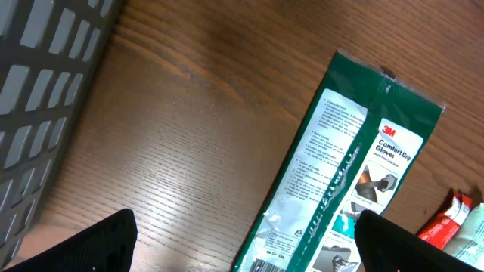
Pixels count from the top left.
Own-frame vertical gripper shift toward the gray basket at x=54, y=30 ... up
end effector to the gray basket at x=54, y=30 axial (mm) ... 76
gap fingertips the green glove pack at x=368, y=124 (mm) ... 210
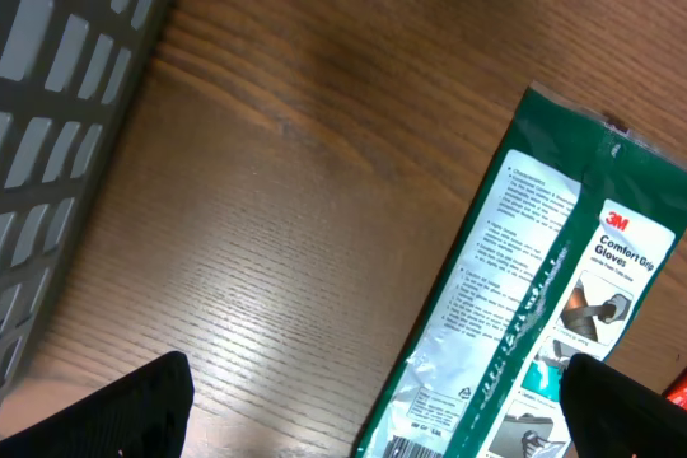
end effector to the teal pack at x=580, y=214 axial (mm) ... 163
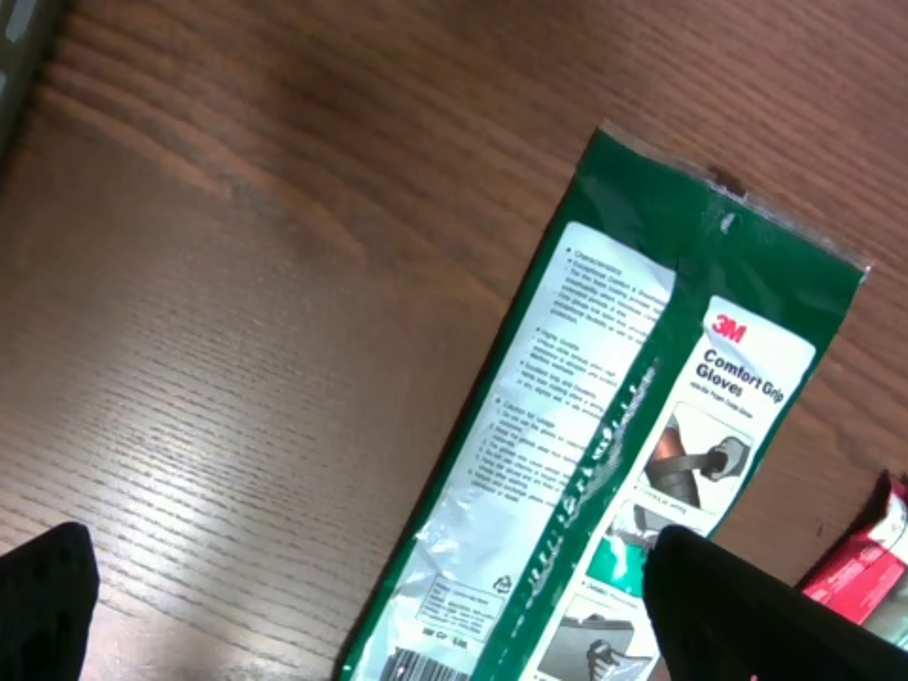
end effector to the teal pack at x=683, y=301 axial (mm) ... 166
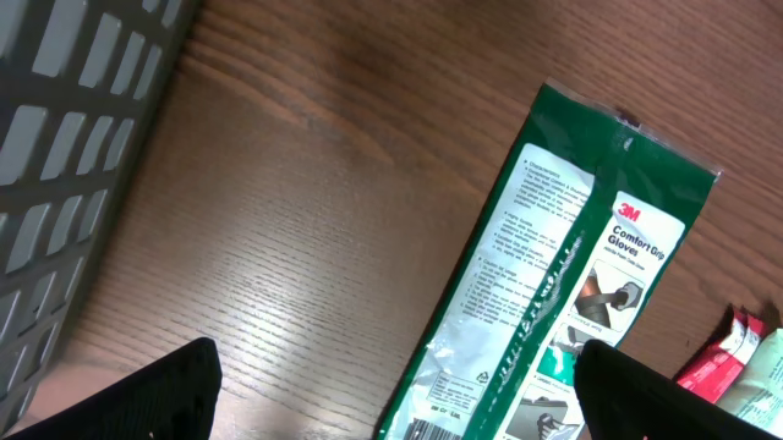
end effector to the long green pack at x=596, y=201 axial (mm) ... 162
